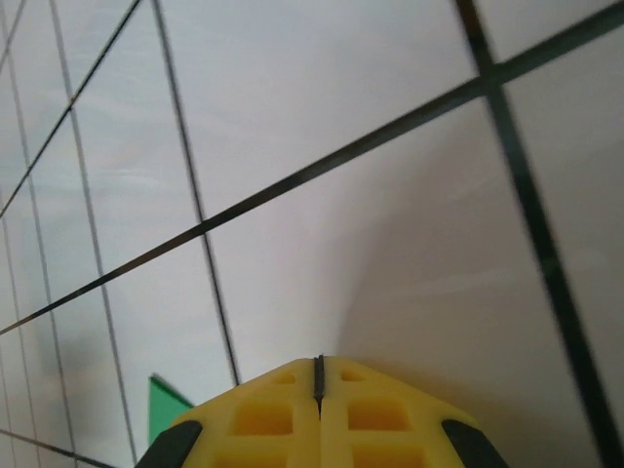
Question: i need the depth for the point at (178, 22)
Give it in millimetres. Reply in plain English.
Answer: The range from the camera to the point at (178, 22) is 138 mm.

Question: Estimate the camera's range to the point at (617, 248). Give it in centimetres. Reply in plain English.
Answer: The point at (617, 248) appears at a camera distance of 6.1 cm.

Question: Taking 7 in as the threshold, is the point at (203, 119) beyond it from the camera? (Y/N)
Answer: N.

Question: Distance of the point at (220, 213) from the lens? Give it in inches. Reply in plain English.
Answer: Measured from the camera, the point at (220, 213) is 5.1 in away.

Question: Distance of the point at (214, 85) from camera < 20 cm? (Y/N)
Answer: Y.

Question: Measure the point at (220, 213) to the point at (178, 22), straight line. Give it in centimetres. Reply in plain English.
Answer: The real-world distance between the point at (220, 213) and the point at (178, 22) is approximately 7.2 cm.

